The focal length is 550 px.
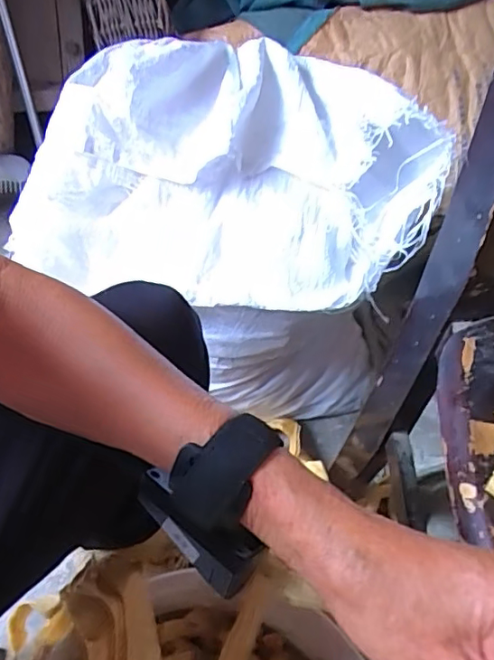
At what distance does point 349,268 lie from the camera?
1.844 feet

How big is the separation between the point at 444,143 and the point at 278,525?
39.4cm

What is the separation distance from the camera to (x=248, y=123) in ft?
1.82

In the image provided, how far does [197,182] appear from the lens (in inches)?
21.12

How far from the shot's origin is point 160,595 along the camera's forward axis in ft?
1.44

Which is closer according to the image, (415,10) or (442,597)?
(442,597)

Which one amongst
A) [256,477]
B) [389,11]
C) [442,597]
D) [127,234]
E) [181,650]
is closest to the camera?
[442,597]

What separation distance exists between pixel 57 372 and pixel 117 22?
76.3 centimetres

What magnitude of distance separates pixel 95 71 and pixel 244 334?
316 millimetres

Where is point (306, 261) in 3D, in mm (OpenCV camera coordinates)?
(58, -67, 540)

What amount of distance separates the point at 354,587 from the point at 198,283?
0.34 meters

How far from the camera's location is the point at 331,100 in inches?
22.67

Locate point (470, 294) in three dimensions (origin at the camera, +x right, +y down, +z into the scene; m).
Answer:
(0.158, -0.026, 0.401)

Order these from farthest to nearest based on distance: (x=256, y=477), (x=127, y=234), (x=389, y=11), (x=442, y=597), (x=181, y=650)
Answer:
(x=389, y=11), (x=127, y=234), (x=181, y=650), (x=256, y=477), (x=442, y=597)

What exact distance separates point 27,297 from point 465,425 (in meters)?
0.27

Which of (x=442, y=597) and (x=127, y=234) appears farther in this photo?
(x=127, y=234)

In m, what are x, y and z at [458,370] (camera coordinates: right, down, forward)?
(0.139, 0.026, 0.377)

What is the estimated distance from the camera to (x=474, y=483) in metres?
0.32

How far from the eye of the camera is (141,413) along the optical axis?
254mm

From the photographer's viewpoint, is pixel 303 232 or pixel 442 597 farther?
pixel 303 232

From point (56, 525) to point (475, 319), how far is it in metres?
0.35

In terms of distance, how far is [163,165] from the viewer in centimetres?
52.2

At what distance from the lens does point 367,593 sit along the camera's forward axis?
207mm
